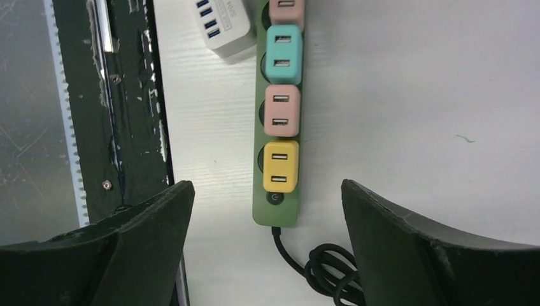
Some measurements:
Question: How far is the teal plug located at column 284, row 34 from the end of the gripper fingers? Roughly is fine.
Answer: 12 cm

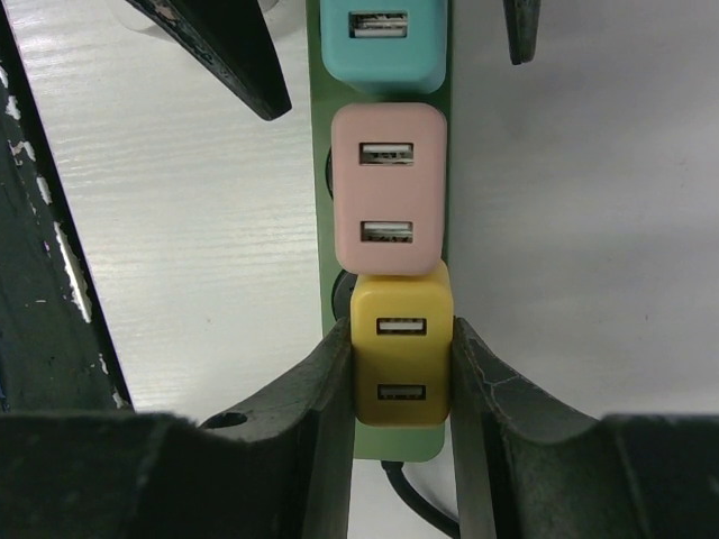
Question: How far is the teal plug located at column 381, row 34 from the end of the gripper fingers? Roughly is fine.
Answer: 8 cm

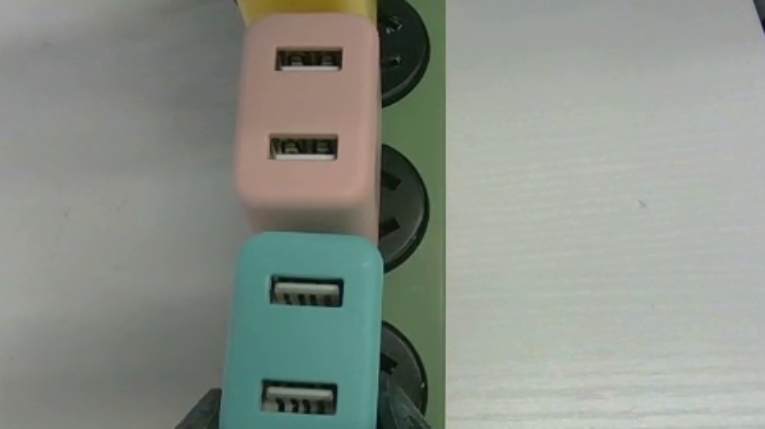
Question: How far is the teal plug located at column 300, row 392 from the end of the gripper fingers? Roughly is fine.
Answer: 3 cm

